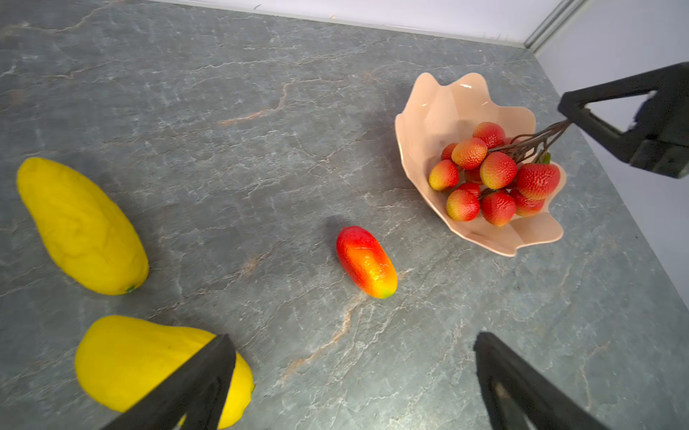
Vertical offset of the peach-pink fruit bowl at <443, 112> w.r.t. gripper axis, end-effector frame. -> up: 0.049 meters
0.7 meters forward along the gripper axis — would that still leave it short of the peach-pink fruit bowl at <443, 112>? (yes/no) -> no
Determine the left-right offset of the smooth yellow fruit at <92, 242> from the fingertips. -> left: 0.192 meters
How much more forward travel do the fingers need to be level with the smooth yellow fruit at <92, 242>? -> around 0.094 meters
